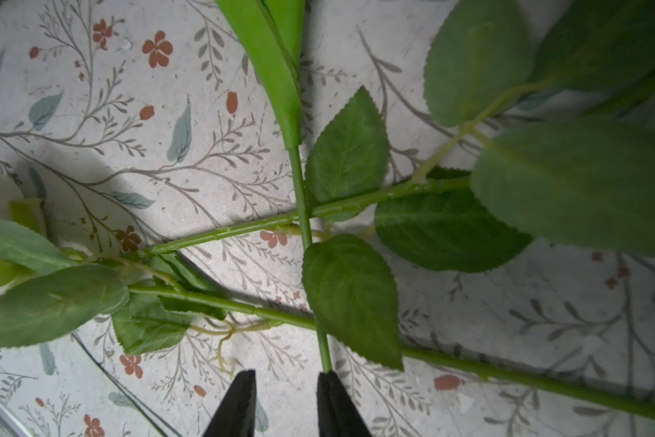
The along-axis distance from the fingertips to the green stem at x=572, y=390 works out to 8 mm.
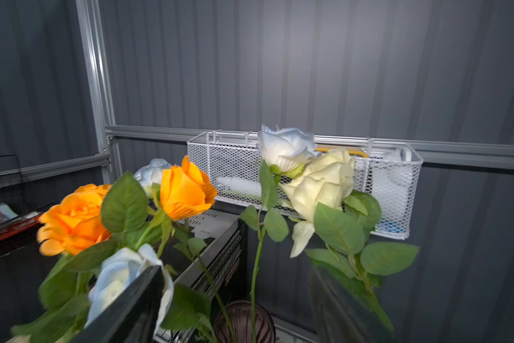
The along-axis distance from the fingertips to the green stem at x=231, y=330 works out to 102 mm.
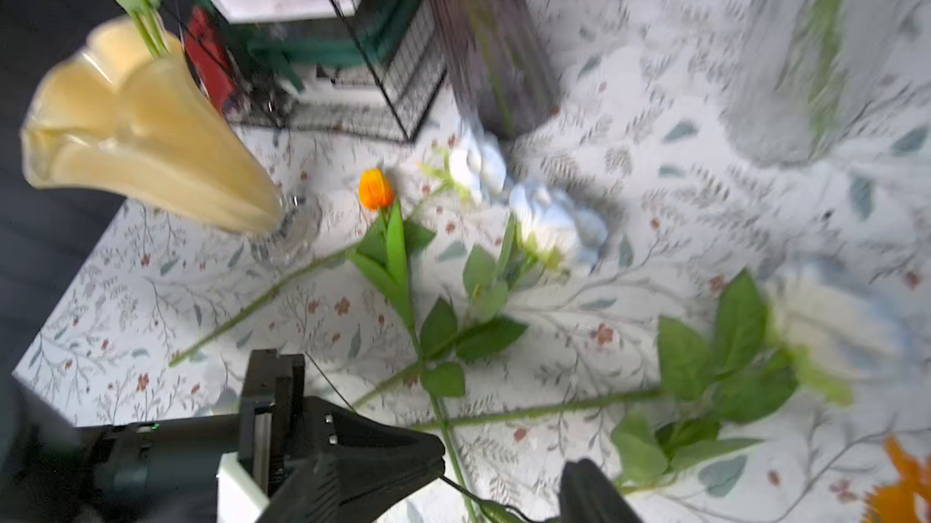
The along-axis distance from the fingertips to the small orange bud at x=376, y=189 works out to 358 mm.
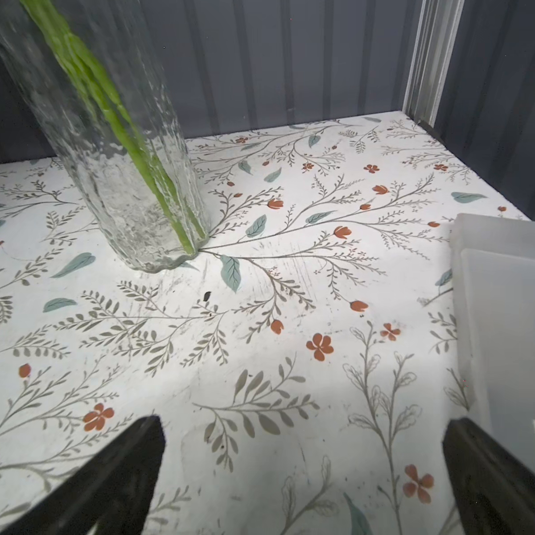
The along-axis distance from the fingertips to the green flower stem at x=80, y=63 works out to 109 mm.
